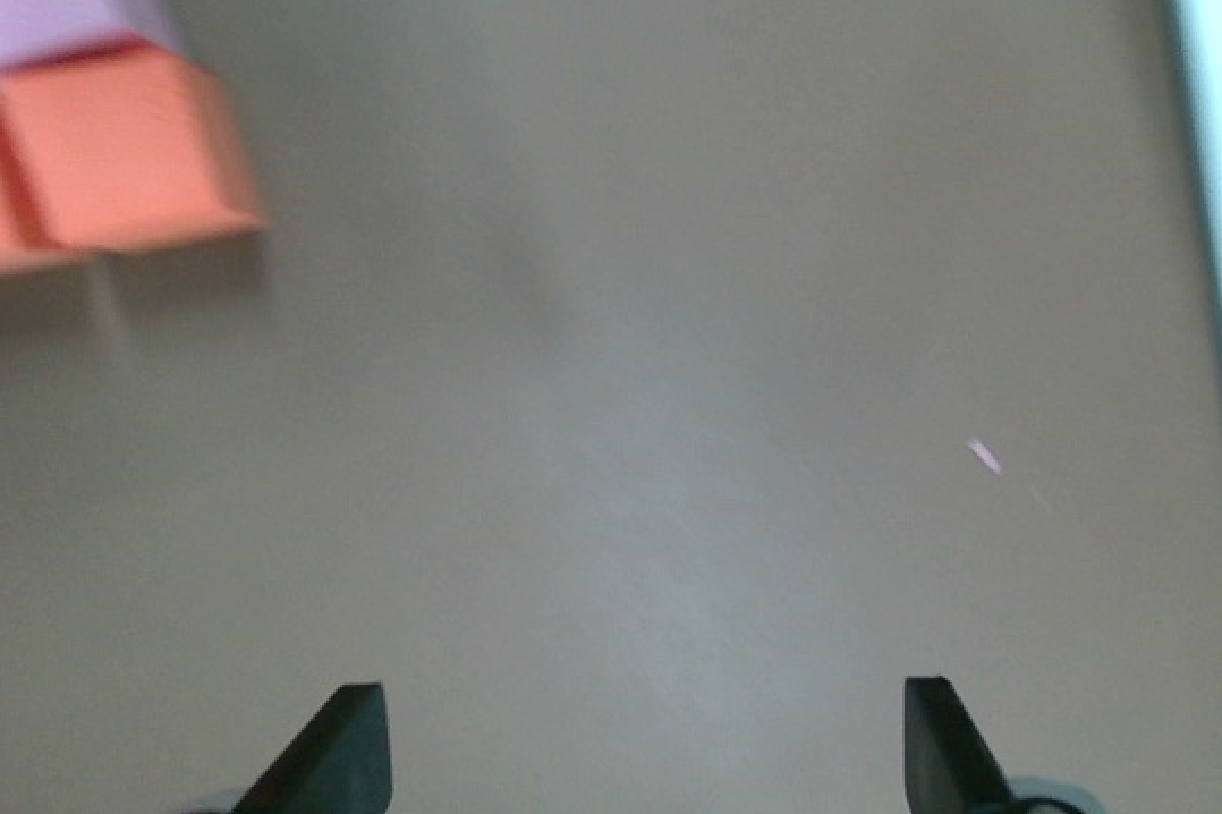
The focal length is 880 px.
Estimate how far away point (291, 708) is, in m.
0.418
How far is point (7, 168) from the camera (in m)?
0.327
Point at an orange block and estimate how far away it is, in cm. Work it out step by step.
Location: (123, 134)
Opposite edges: (28, 171), (234, 129)
Size in the image = √((234 - 28)² + (171 - 129)²) = 210 px
Physical size ≈ 8.0 cm
Depth = focal length × physical size / size in the image = 880 × 8.0 / 210 = 33.5 cm
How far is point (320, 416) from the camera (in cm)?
40.8
